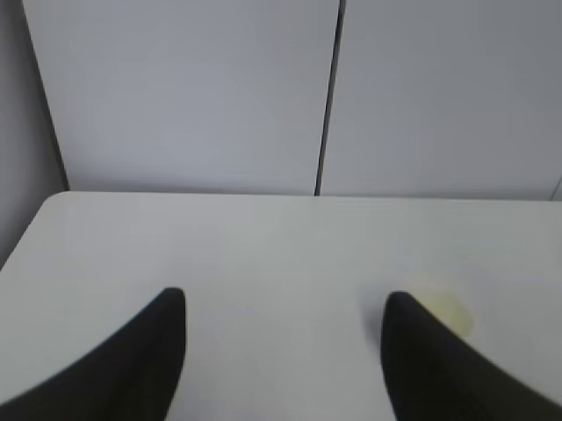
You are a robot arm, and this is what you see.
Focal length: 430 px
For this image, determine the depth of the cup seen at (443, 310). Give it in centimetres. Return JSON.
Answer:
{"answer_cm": 42.6}
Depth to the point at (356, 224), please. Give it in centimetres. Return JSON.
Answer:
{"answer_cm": 63.1}
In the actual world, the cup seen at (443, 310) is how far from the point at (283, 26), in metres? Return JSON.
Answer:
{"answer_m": 0.376}
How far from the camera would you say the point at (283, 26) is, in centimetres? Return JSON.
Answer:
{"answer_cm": 53.8}
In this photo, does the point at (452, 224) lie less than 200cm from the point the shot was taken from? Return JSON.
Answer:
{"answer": true}
